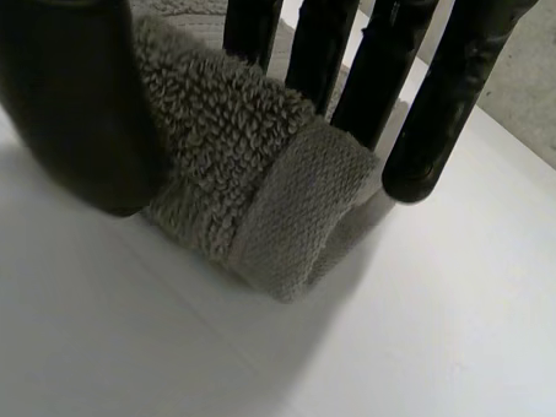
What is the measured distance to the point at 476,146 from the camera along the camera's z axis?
44.6 cm

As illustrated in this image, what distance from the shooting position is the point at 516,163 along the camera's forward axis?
480 millimetres

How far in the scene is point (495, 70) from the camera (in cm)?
55.3

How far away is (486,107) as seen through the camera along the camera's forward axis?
0.567m

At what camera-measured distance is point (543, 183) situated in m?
0.484
